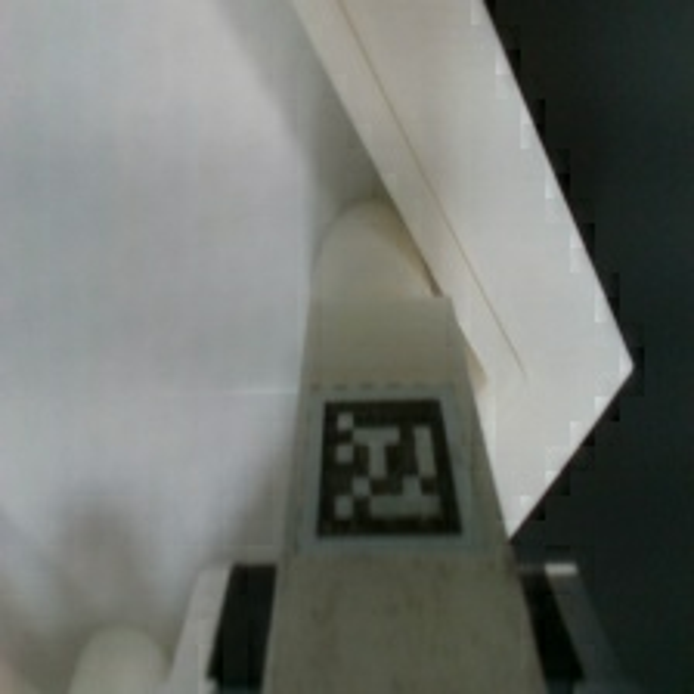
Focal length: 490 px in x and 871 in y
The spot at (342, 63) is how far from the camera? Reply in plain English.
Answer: Depth: 3.8 inches.
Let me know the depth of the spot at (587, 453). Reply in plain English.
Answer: I'd say 6.5 inches.
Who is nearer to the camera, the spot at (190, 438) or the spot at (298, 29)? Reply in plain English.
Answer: It's the spot at (298, 29).
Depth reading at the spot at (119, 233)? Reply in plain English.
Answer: 5.1 inches from the camera.
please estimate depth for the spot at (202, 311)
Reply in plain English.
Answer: I'd estimate 5.4 inches.
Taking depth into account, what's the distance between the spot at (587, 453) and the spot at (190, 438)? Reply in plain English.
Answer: About 5.1 inches, straight-line.
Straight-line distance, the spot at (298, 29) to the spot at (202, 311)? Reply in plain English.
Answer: Somewhere around 2.0 inches.
